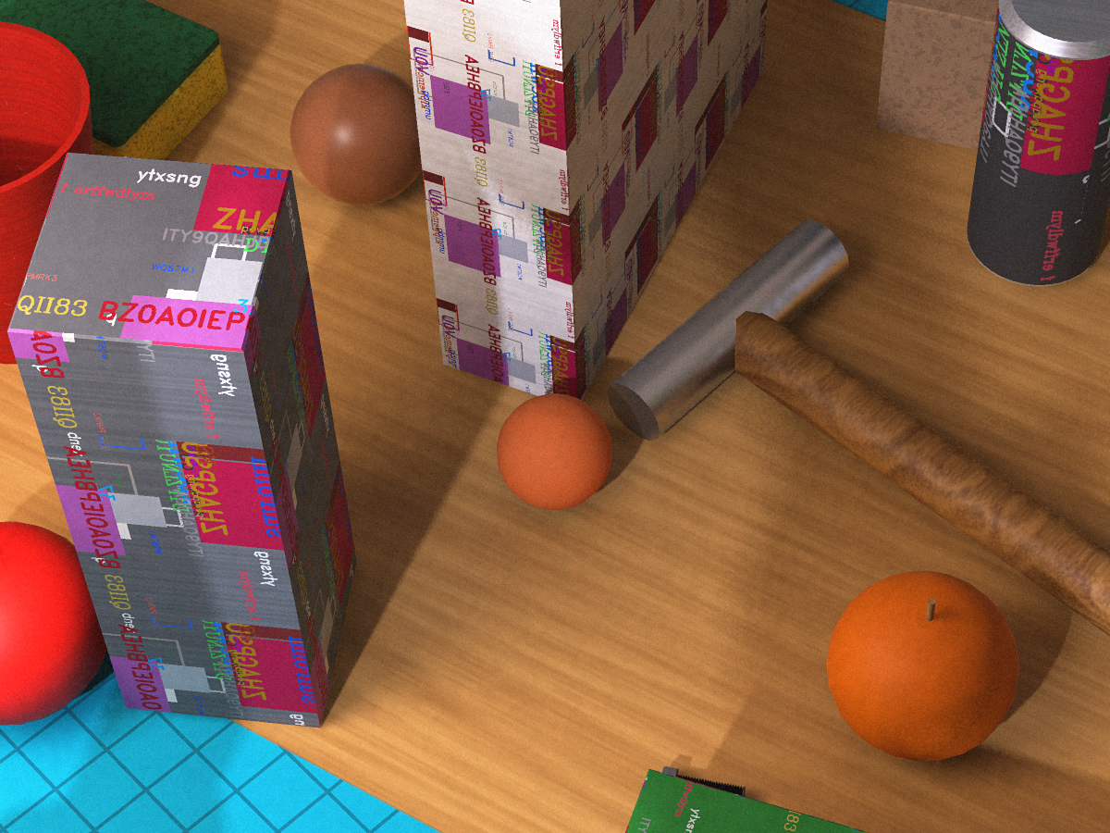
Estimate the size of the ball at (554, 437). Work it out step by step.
Real span ≈ 4.2 cm
Opposite edges: (554, 393), (554, 509)
Span in pixels = 509 − 393 = 116 px
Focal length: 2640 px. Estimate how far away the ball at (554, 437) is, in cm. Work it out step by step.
Depth = focal length × real span / span in pixels = 2640 × 4.2 / 116 = 95.6 cm
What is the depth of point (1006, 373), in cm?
101.8
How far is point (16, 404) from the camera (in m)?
1.02
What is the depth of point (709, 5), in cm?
100.9
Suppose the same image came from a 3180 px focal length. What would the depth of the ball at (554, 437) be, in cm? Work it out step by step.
Depth = focal length × real span / span in pixels = 3180 × 4.2 / 116 = 115.1 cm
